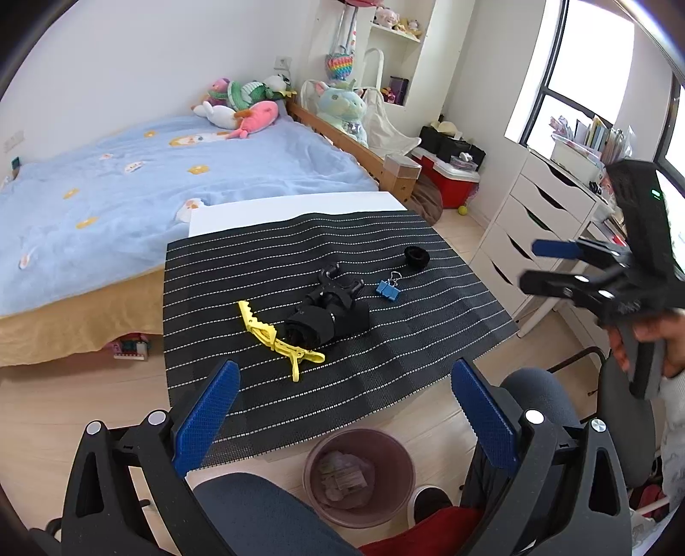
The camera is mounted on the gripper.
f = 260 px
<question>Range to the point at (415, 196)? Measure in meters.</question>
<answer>around 1.446 meters</answer>
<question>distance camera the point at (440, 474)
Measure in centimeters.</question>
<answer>around 57.8 centimeters</answer>
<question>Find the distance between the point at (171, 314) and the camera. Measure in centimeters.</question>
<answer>around 24.6 centimeters</answer>
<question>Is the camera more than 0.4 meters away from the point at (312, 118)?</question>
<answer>yes</answer>
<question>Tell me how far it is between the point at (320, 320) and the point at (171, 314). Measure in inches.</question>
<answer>around 6.7 inches</answer>
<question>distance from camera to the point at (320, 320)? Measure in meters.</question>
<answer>around 0.232 meters</answer>
